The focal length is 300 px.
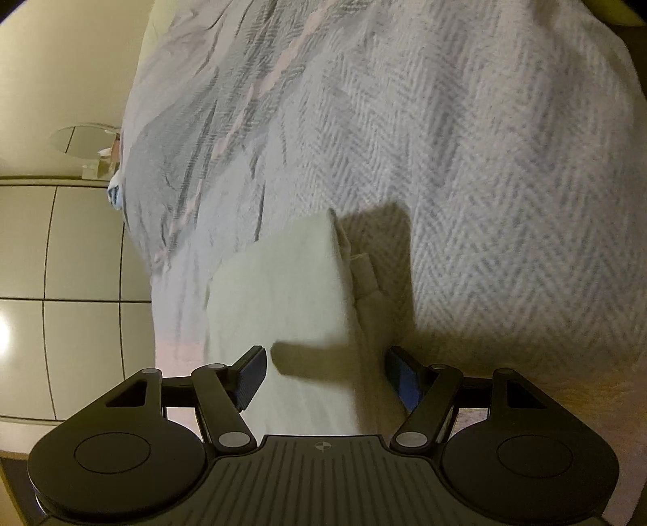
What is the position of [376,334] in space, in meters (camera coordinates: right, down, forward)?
(0.026, 0.026, 0.138)

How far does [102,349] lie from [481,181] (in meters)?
2.29

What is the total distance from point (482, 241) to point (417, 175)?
0.145ft

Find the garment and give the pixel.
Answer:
(279, 299)

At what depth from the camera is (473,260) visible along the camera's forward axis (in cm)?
10.6

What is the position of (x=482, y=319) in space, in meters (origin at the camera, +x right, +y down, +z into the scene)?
(0.063, 0.016, 0.105)

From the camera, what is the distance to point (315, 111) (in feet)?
0.63

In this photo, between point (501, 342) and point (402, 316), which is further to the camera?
point (402, 316)

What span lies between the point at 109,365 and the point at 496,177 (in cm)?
231.7

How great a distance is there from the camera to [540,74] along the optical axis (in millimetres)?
75

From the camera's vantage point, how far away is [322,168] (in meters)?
0.18

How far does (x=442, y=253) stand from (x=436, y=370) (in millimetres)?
50

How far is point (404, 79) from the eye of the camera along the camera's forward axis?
5.09 inches

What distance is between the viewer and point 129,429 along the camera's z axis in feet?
0.17

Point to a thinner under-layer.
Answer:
[364,278]

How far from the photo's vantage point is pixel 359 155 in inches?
6.13

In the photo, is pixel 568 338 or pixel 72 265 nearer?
pixel 568 338

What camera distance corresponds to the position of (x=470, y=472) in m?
0.04

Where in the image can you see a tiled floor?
(72, 251)

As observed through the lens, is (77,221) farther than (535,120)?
Yes
